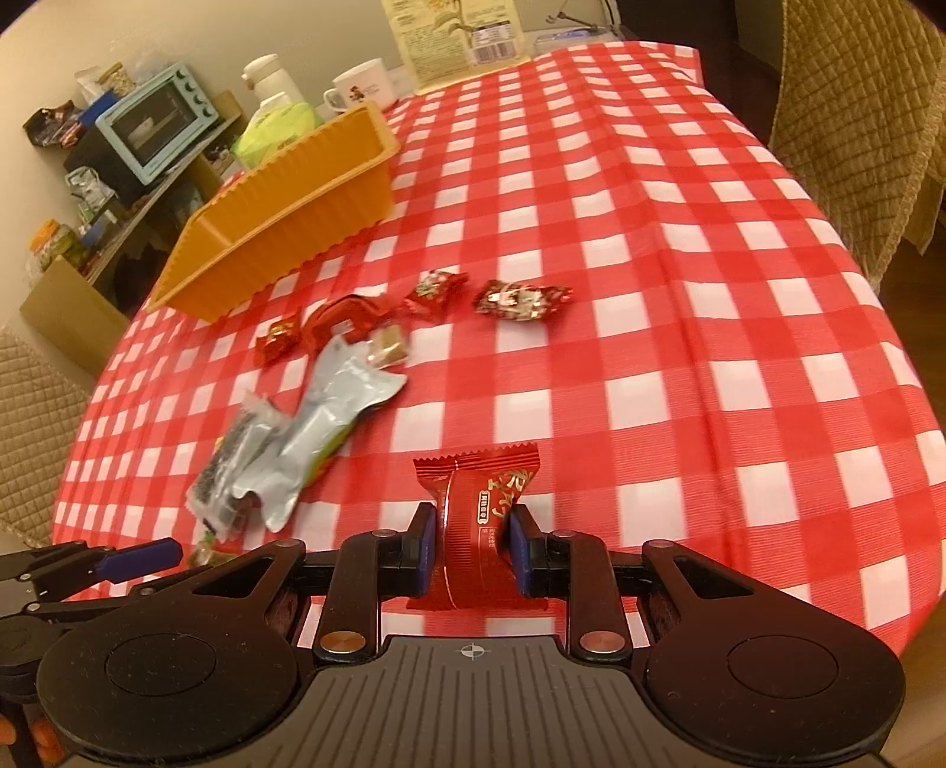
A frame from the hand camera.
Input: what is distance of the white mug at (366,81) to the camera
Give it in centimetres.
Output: The white mug at (366,81) sits about 51.5 centimetres away.
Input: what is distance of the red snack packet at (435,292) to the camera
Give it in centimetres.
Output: The red snack packet at (435,292) sits about 26.5 centimetres away.
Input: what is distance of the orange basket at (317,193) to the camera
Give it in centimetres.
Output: The orange basket at (317,193) sits about 29.8 centimetres away.
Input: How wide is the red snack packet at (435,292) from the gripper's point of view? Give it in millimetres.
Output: It measures about 23 millimetres.
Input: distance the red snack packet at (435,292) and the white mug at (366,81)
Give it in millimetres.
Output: Roughly 507 millimetres in a straight line.
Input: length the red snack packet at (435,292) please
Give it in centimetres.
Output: It's 3.3 centimetres long.
